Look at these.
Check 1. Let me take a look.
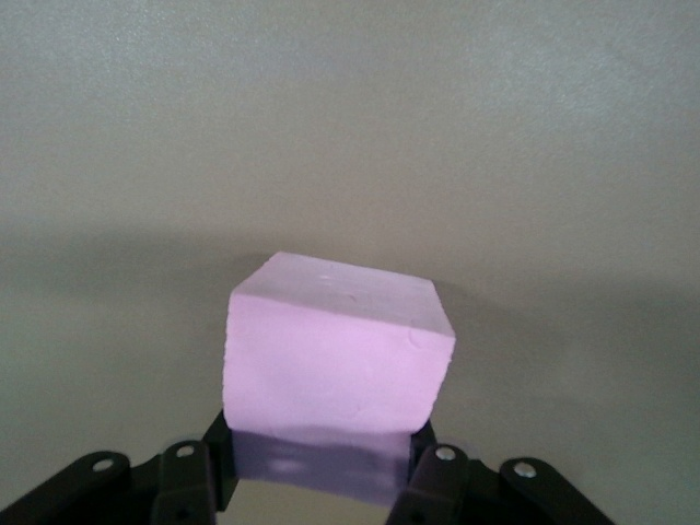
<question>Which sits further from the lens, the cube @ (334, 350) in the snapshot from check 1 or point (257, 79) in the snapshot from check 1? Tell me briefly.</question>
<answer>Point (257, 79) in the snapshot from check 1.</answer>
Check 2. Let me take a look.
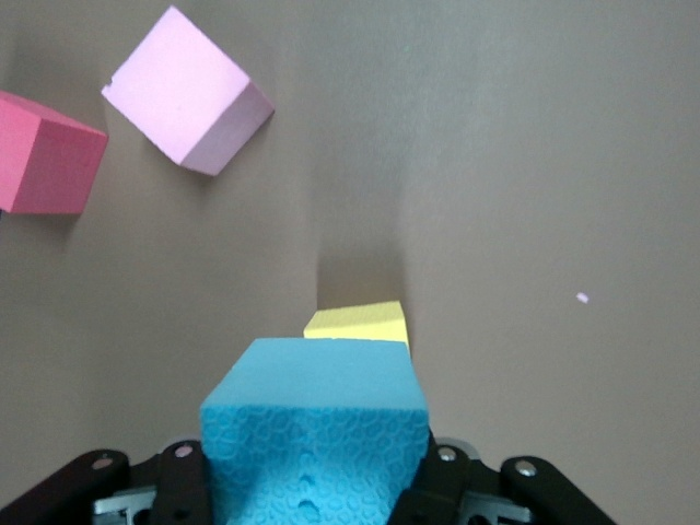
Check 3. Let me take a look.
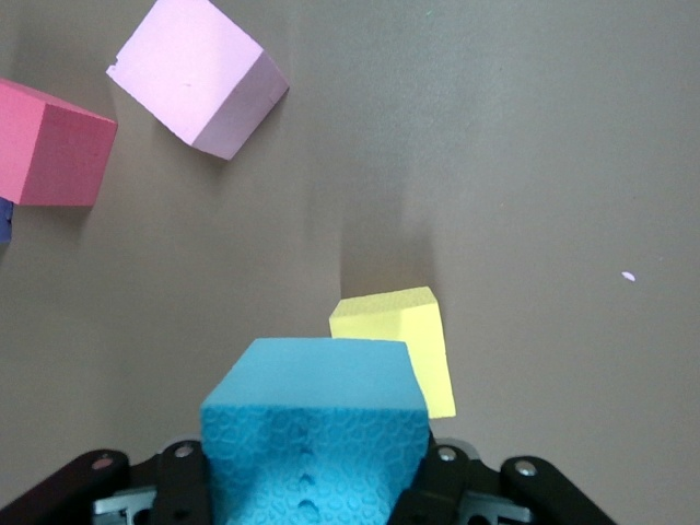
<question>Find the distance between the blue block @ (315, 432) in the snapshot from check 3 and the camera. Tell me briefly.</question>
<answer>I'd estimate 10.6 centimeters.</answer>
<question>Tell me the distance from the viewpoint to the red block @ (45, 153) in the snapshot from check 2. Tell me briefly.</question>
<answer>25.1 centimeters from the camera.</answer>
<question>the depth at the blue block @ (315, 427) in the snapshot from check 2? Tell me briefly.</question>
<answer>Estimated at 10.7 centimeters.</answer>
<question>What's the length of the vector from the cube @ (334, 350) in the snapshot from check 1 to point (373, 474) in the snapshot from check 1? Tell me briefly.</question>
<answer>Around 4.2 centimeters.</answer>
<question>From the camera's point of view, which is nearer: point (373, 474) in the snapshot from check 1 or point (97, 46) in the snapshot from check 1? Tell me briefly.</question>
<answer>Should be point (373, 474) in the snapshot from check 1.</answer>
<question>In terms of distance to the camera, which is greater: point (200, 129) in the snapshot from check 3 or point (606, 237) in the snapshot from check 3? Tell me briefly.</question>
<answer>Point (606, 237) in the snapshot from check 3 is further.</answer>
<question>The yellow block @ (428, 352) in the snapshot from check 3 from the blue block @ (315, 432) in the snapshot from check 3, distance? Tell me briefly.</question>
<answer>My estimate is 13.1 centimeters.</answer>
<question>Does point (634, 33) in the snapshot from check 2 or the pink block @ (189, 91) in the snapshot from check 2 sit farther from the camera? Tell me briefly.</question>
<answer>Point (634, 33) in the snapshot from check 2, by depth.</answer>
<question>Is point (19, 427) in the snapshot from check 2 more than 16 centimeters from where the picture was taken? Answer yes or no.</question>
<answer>yes</answer>
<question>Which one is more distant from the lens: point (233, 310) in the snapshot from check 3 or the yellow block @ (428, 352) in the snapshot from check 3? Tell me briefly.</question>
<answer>Point (233, 310) in the snapshot from check 3 is the more distant one.</answer>
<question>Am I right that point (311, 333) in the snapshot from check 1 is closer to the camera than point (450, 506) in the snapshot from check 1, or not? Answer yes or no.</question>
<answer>no</answer>
